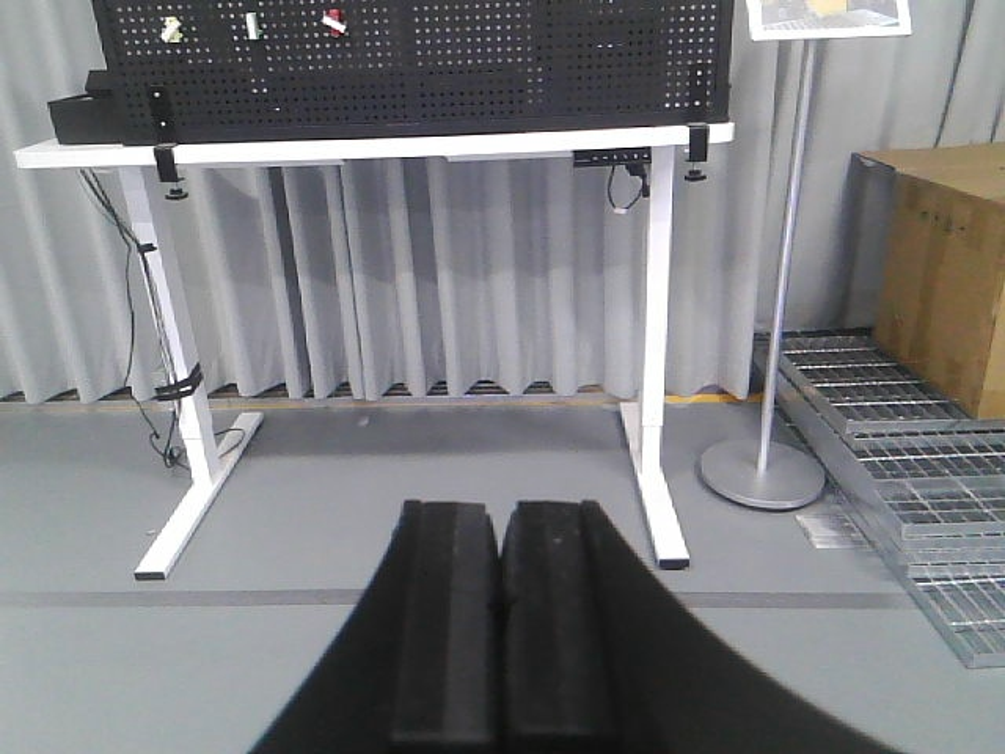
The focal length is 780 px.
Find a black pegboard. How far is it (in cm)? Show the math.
Pixel: (434, 66)
Edges: (112, 71), (727, 71)
Apparent size = 727 − 112 = 615 px
True size ≈ 98.3 cm
Distance from the camera = focal length × true size ÷ apparent size = 780 × 98.3 ÷ 615 = 124.7 cm
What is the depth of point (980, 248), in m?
1.558
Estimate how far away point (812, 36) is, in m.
1.376
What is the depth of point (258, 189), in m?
2.019
